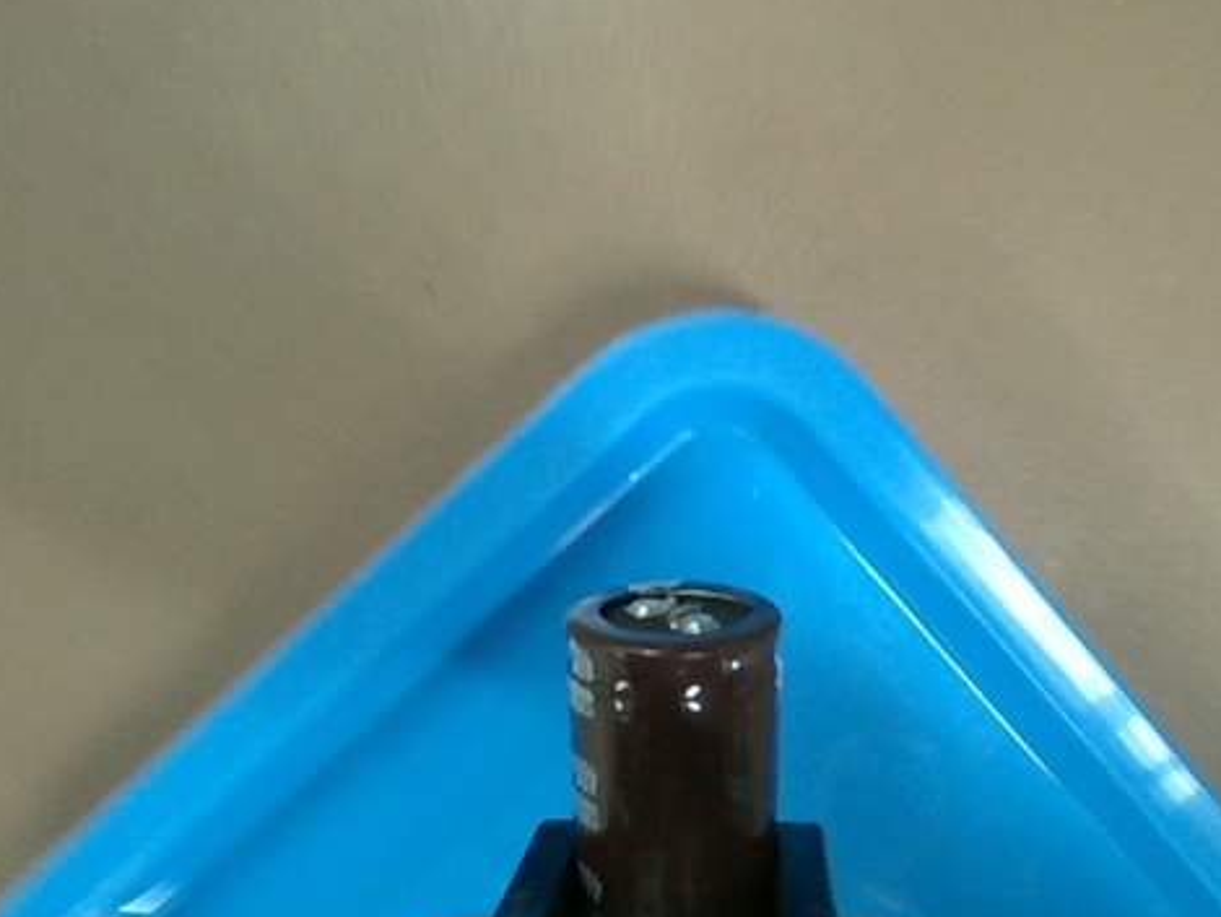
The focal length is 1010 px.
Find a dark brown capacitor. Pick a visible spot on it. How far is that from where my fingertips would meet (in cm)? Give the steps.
Where the fingertips would meet: pixel (677, 916), depth ~ 16.4 cm
Dark brown capacitor: pixel (671, 661), depth ~ 12.8 cm
Forward = object depth - fingertip depth = 12.8 - 16.4 = -3.6 cm
Right of the fingertips ~ 0.2 cm
Down from the fingertips ~ -4.6 cm
Straight-line distance = sqrt(forward**2 + right**2 + down**2) = sqrt((-3.6)**2 + 0.2**2 + (-4.6)**2) = 5.8 cm
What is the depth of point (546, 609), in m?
0.227
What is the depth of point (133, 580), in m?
0.230
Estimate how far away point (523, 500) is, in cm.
19.2
